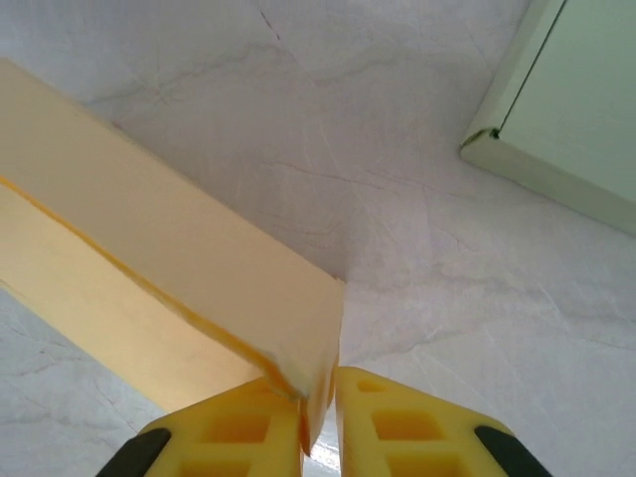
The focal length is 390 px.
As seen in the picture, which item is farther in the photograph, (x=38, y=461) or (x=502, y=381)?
(x=38, y=461)

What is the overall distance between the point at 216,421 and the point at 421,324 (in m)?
0.148

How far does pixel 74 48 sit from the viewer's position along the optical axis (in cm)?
21.1

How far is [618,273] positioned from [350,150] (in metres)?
0.144

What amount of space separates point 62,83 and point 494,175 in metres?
0.235

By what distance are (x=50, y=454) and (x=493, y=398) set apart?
9.70 inches

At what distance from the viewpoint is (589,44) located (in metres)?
0.145

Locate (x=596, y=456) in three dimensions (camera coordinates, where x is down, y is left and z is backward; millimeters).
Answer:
(107, -140, -191)

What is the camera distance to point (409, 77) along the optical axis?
194 mm

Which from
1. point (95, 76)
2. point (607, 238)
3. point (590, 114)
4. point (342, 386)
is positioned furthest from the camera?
point (95, 76)

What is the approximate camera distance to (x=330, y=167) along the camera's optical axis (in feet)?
0.655

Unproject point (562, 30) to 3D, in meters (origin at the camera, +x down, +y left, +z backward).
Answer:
(-0.079, -0.094, -0.146)

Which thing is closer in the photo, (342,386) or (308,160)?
(342,386)

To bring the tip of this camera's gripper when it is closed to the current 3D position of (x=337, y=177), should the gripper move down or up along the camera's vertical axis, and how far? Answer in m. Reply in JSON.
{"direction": "up", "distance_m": 0.067}

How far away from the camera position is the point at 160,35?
206 millimetres

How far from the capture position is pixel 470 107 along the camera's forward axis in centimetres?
19.2

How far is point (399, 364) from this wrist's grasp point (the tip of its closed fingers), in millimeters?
119

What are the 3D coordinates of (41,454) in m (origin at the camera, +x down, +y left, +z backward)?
(0.123, 0.156, -0.222)

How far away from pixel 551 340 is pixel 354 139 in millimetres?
140

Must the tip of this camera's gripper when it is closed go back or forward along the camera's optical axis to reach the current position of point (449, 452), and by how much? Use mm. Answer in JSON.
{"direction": "back", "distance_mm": 35}

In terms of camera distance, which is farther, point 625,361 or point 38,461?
point 38,461

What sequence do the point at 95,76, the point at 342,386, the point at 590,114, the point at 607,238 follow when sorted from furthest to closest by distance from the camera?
the point at 95,76 → the point at 607,238 → the point at 590,114 → the point at 342,386

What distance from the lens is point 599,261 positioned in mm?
188

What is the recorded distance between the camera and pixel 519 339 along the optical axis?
0.193m

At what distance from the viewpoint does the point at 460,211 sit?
7.63 inches

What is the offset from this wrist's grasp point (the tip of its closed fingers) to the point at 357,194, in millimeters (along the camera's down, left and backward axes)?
(-58, -21, -106)

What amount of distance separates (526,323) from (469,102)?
0.370ft
